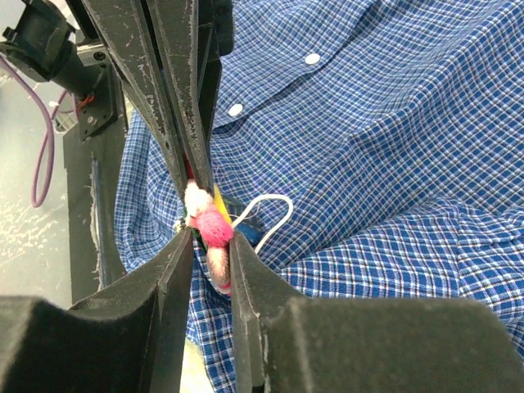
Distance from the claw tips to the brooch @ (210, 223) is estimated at 0.016 m.
